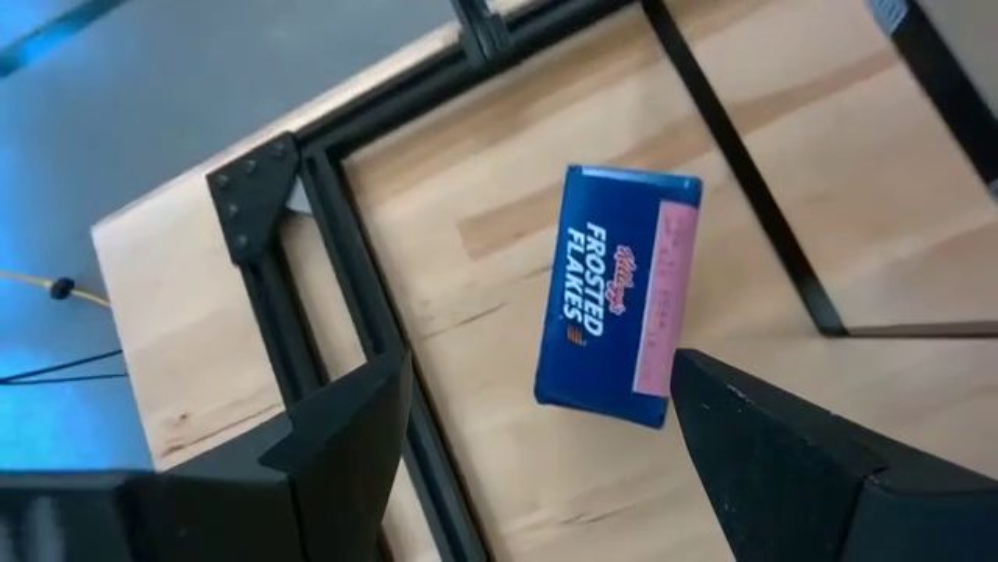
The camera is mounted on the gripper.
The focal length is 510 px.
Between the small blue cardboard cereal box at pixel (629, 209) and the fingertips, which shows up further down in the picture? the fingertips
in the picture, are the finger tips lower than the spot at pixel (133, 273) yes
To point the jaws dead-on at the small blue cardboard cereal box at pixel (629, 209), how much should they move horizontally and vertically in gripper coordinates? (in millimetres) right 26 millimetres, up 26 millimetres
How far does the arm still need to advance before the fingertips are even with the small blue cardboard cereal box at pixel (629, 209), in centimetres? 4.7 centimetres
